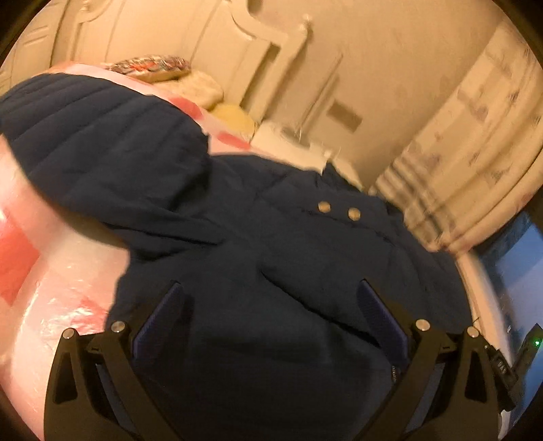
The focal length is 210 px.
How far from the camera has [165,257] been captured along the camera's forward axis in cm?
14.1

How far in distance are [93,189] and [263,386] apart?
0.631ft

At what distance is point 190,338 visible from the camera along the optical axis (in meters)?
0.117

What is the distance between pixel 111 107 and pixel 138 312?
22.1 cm

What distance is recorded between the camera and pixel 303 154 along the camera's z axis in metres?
0.816

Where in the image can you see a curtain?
(475, 153)

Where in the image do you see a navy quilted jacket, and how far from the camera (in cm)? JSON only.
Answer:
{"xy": [272, 254], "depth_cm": 18.8}

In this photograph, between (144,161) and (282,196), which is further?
(282,196)

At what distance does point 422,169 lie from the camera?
0.688 meters

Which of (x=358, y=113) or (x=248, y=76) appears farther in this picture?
(x=358, y=113)

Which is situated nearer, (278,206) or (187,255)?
(187,255)

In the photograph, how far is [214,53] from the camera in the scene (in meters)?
0.698

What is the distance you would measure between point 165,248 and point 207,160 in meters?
0.106

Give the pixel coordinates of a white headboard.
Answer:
(204,41)

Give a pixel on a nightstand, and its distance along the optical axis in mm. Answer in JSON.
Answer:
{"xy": [288, 142], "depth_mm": 833}

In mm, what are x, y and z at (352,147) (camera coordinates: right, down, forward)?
(430, -405, 998)

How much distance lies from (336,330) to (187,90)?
2.704ft

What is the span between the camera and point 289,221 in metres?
0.229

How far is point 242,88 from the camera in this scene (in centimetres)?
81.8

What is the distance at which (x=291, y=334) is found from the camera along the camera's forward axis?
0.148 meters

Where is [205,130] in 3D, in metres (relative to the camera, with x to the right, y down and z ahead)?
(-0.107, -0.154, 0.309)
